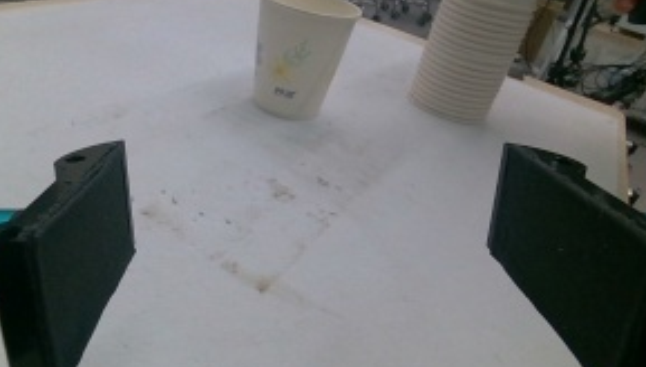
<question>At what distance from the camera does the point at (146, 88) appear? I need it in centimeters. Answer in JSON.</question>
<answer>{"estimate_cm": 34.2}</answer>
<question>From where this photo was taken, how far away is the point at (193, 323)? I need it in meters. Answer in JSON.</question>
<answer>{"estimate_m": 0.187}</answer>
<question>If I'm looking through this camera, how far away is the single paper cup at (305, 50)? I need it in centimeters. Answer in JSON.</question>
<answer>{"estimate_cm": 32.2}</answer>
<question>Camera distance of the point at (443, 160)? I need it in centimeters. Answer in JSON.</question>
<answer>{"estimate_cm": 36.4}</answer>
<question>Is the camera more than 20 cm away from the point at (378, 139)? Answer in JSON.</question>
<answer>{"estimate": true}</answer>
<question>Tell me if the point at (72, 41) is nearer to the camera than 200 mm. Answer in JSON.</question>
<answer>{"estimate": false}</answer>
